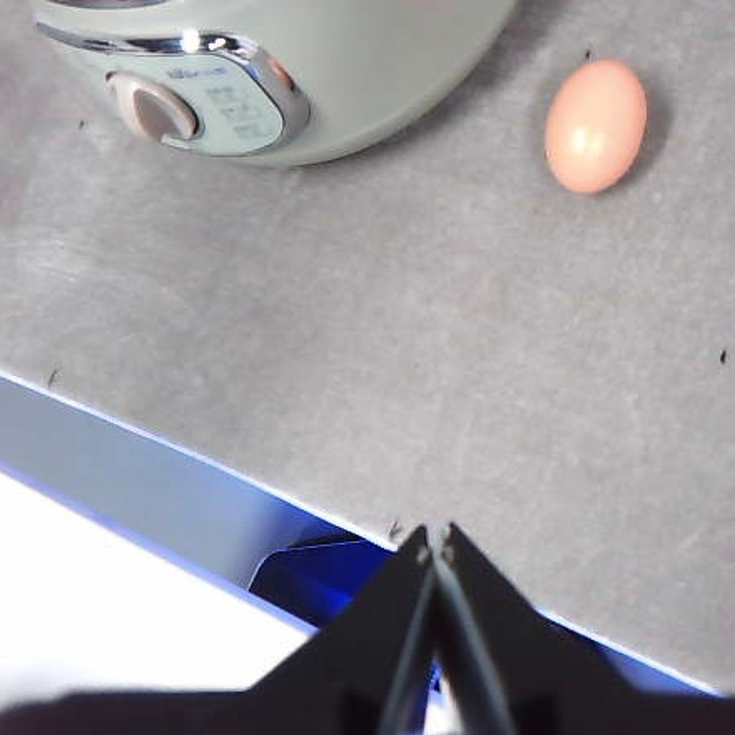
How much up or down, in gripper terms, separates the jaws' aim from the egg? up by 6.4 cm
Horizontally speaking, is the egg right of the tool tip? yep
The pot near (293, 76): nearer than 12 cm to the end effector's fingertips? nope
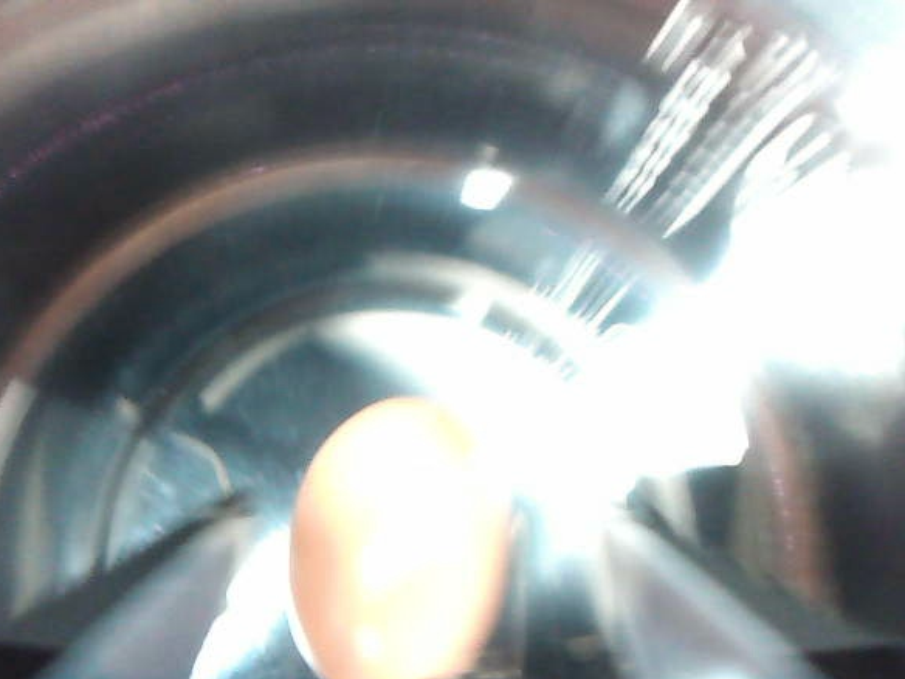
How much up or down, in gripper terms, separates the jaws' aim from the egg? down by 2.2 cm
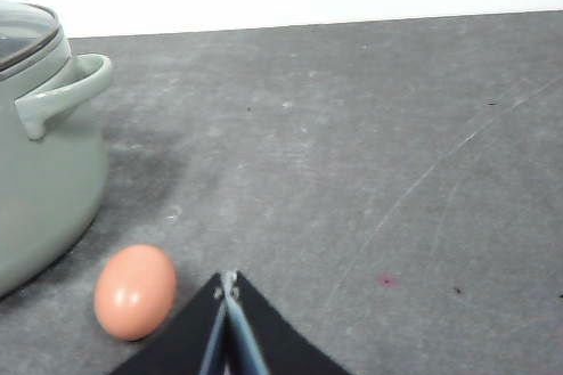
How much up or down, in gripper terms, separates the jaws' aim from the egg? down by 7.5 cm
